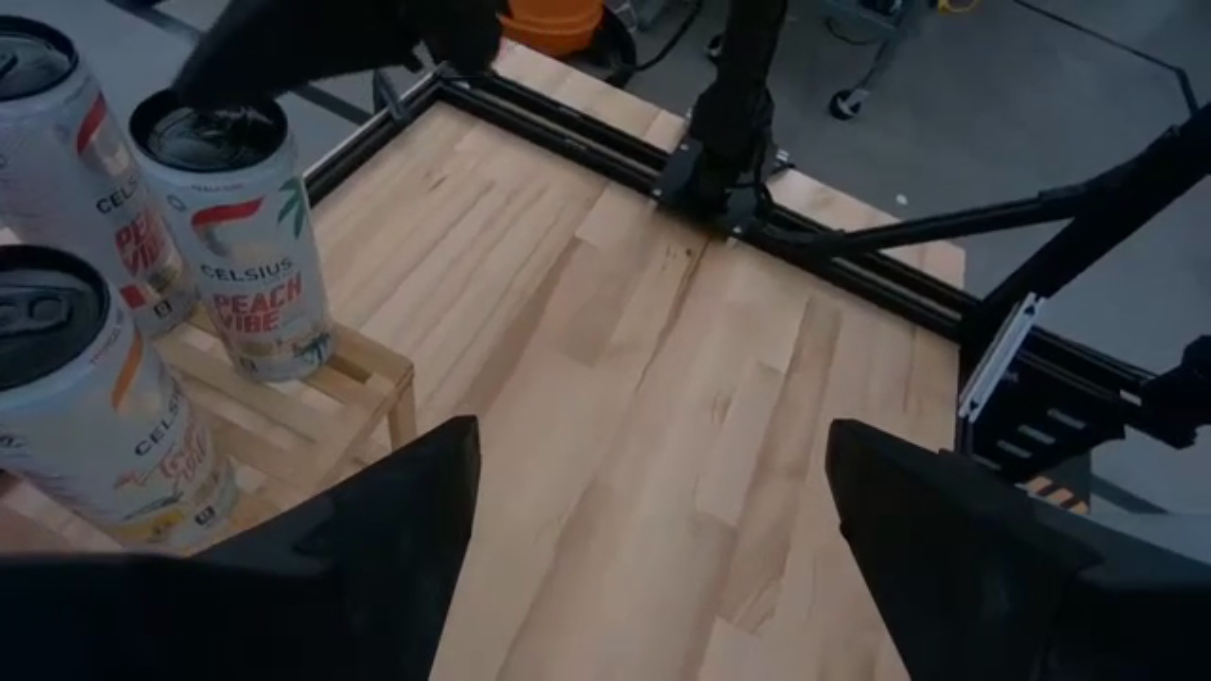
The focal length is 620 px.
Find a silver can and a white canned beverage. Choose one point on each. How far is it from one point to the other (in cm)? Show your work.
Silver can: pixel (220, 154), depth ≈ 23.2 cm
White canned beverage: pixel (78, 205), depth ≈ 26.2 cm
Offset in the image plane ≈ 8.1 cm
Depth offset = 26.2 − 23.2 = 3.0 cm
Total distance = √(offset in the image plane² + depth offset²) = √(8.1² + 3.0²) = 8.6 cm
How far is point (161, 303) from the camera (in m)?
0.33
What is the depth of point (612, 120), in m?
0.84
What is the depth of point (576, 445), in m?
0.56
